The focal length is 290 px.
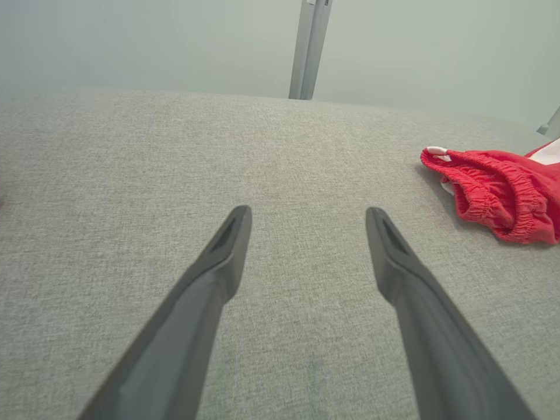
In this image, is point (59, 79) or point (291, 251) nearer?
point (291, 251)

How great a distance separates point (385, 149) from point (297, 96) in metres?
0.49

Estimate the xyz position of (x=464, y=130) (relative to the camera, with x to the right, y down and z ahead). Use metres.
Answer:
(0.297, -0.127, 0.427)

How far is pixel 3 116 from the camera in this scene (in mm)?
289

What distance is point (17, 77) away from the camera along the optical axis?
0.60 meters

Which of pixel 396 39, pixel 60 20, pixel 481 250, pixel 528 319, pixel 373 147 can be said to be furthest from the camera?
pixel 396 39

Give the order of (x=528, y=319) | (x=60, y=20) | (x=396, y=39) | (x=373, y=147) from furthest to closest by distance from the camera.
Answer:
(x=396, y=39)
(x=60, y=20)
(x=373, y=147)
(x=528, y=319)

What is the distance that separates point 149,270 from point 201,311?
0.13 metres

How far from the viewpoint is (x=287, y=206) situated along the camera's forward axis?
23.5 centimetres

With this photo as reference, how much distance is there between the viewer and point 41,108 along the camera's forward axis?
30.9 centimetres

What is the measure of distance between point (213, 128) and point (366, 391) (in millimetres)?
276

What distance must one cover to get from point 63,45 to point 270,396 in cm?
75.2

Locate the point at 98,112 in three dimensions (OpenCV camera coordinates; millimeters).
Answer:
(-194, -105, 310)

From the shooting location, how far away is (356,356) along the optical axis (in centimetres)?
16.4

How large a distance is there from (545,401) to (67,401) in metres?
0.27

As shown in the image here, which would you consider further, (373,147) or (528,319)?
(373,147)

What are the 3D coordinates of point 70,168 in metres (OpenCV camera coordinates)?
(-0.170, -0.034, 0.237)

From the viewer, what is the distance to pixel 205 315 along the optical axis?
0.235 feet

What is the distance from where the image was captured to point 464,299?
196 millimetres

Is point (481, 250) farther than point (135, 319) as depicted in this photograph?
Yes

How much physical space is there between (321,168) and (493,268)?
171mm

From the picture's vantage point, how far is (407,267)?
74 mm

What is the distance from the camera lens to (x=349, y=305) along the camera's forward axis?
182 millimetres
